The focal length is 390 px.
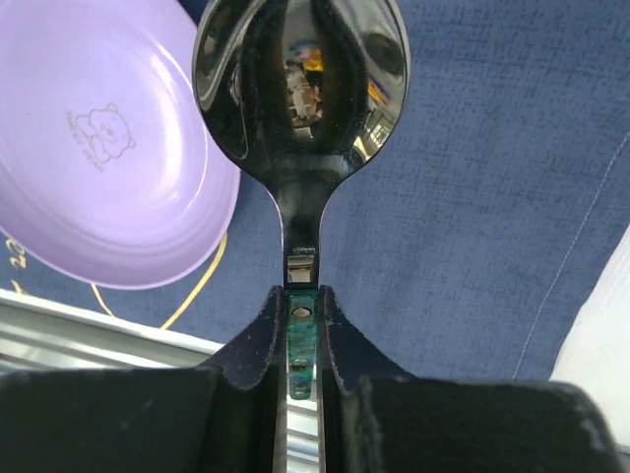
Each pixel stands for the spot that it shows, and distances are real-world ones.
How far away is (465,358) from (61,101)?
0.30 meters

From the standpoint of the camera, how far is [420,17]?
0.18 metres

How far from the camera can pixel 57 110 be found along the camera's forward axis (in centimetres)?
23.4

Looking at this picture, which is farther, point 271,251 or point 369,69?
point 271,251

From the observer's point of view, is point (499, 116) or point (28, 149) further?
point (28, 149)

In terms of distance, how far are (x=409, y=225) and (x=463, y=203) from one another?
3.1 centimetres

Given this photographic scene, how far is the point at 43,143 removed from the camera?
24.6cm

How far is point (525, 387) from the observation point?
33 millimetres

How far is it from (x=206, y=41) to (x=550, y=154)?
6.97 inches

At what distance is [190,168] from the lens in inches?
9.07

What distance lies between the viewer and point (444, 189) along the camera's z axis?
211mm

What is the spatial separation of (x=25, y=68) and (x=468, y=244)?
0.914 ft

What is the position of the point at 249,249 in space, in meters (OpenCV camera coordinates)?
(-0.043, 0.006, 0.253)

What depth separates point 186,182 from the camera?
23.5 centimetres

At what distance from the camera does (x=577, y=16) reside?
0.541 ft

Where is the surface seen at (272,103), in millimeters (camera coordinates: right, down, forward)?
(-11, -34, 97)

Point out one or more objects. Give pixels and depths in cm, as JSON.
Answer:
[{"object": "spoon", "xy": [300, 99], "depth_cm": 9.7}]

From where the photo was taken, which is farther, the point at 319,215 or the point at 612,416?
the point at 612,416
